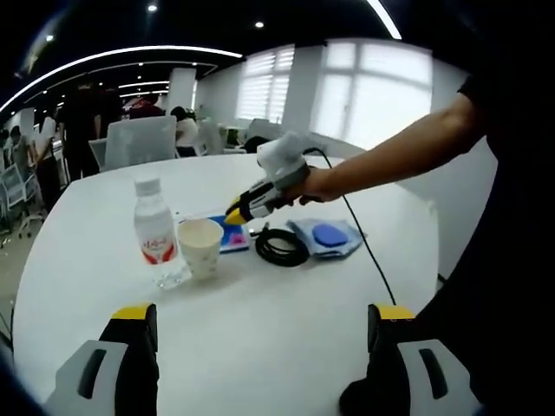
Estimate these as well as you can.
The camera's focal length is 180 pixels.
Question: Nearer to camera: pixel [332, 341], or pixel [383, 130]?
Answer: Pixel [332, 341].

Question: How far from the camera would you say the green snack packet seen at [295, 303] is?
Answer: Not in frame.

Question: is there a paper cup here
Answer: Yes.

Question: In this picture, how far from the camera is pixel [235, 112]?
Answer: 4.121 m.

